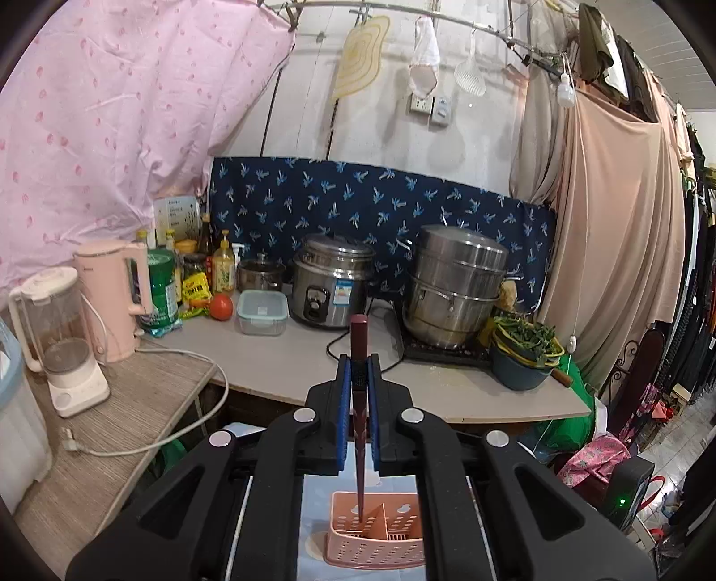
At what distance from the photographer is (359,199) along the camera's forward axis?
97.1 cm

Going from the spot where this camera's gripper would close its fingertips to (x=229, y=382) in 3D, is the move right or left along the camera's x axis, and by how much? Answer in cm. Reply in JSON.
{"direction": "left", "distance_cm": 27.9}

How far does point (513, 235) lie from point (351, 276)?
0.698 metres

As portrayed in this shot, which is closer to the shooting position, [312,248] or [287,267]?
[312,248]

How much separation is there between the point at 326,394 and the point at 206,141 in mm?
1051

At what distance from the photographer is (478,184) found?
1052 millimetres

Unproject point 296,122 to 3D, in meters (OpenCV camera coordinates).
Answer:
(-0.259, -0.700, 0.978)

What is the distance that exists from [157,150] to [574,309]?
5.299 ft

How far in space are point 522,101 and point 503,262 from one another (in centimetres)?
93.7

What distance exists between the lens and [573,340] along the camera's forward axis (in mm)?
718

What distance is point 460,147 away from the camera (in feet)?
3.293

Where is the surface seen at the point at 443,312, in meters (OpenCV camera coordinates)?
(0.224, 0.059, 0.706)

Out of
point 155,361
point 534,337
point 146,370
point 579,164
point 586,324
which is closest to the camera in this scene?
point 146,370

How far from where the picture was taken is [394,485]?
1.292 ft

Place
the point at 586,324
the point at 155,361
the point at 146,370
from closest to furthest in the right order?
the point at 146,370 < the point at 155,361 < the point at 586,324

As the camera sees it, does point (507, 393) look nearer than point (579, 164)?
Yes

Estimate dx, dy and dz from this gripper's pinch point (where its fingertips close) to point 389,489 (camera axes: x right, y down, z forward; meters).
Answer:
(0.053, 0.312, 0.253)

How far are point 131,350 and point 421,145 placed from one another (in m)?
1.203

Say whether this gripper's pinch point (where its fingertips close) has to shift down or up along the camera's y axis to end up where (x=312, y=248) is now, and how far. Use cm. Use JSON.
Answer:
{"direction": "up", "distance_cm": 15.3}

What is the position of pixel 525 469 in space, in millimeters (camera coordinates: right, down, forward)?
(43, 46, 50)

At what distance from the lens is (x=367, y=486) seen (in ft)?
1.261

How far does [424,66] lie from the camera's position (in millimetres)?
674

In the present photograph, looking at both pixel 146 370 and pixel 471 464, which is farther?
pixel 146 370

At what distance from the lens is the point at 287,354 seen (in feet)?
2.215

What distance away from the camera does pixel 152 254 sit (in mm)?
572

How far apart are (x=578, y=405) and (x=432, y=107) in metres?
1.223

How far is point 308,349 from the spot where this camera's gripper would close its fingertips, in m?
0.614
